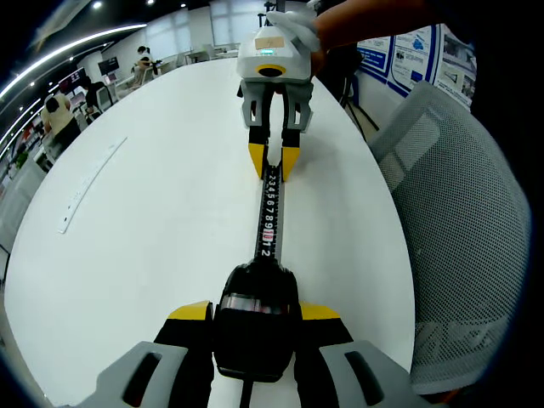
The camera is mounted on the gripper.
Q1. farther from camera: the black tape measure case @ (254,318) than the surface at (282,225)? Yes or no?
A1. No.

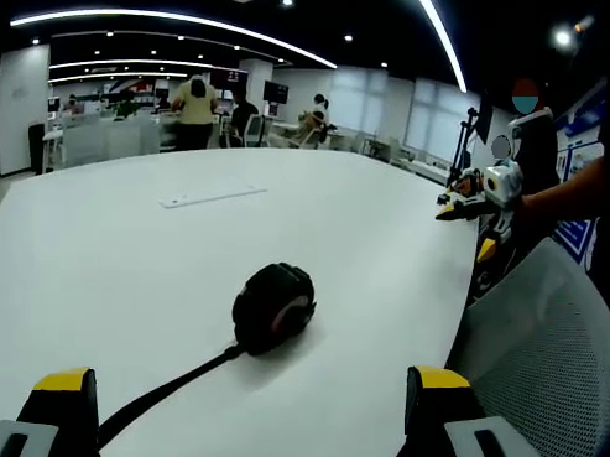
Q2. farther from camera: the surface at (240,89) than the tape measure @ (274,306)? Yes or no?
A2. Yes.

